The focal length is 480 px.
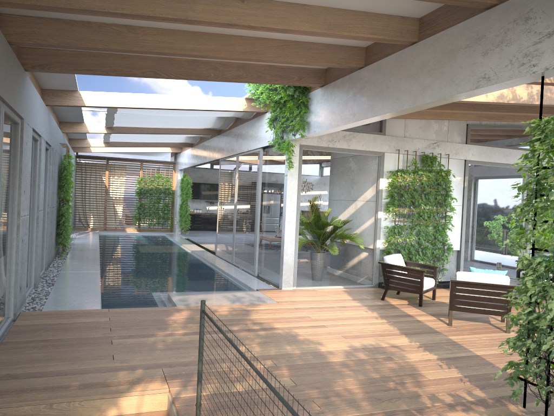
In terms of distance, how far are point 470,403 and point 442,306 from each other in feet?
13.2

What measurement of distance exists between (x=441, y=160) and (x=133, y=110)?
6.45m

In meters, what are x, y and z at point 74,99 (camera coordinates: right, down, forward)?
(-3.62, -1.94, 8.59)

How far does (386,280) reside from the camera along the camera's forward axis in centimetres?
813

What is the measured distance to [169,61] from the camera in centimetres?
658

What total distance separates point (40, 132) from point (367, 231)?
19.7 feet

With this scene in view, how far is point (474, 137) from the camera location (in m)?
10.2

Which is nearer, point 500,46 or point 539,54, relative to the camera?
point 539,54

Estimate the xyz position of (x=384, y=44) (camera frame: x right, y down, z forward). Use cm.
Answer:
(132, -200, 588)

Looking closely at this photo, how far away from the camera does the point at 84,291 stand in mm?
7786

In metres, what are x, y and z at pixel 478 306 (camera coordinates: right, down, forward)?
(2.74, 1.34, 6.52)

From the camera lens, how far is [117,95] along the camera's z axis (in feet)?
29.0

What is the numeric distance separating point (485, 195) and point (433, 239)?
1.73m

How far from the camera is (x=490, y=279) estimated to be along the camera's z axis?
641cm

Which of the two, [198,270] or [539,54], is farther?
[198,270]

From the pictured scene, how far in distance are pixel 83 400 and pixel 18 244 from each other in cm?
295

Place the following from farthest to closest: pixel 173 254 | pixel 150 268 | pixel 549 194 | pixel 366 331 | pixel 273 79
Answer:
pixel 173 254 → pixel 150 268 → pixel 273 79 → pixel 366 331 → pixel 549 194

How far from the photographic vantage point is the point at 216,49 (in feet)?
18.4

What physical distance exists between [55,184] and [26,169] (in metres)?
4.71

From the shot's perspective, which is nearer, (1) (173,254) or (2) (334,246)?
(2) (334,246)

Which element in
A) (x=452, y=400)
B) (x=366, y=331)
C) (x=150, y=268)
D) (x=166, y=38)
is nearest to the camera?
(x=452, y=400)

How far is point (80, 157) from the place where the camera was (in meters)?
20.0

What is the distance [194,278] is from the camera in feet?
32.6
